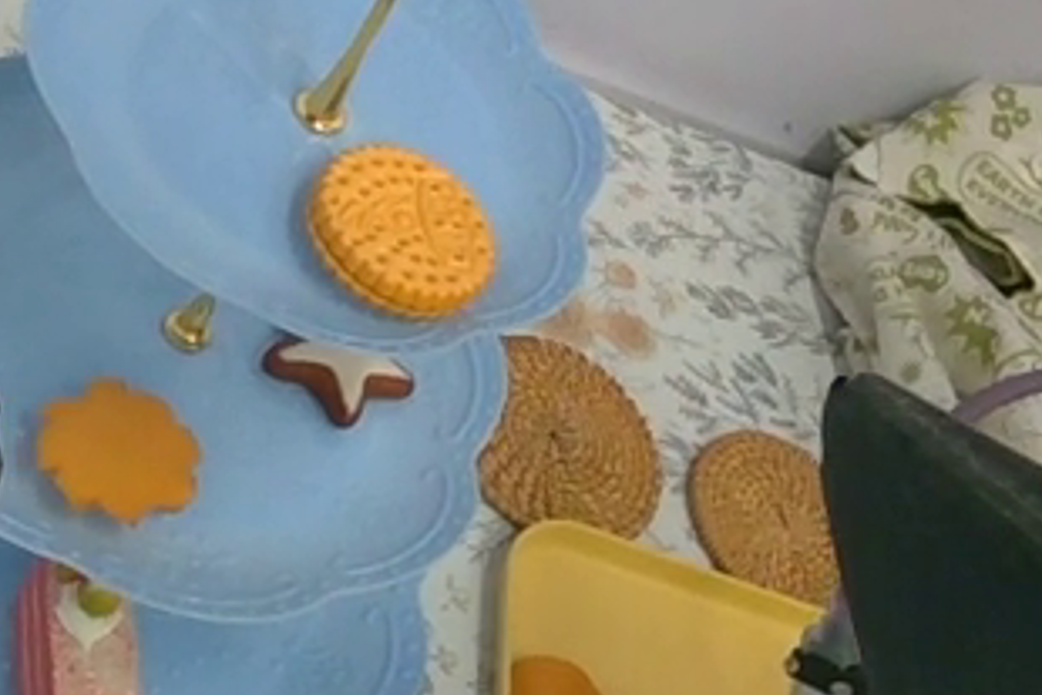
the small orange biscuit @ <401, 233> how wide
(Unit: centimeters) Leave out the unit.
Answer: 4.7
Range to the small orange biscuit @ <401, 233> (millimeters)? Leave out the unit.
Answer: 345
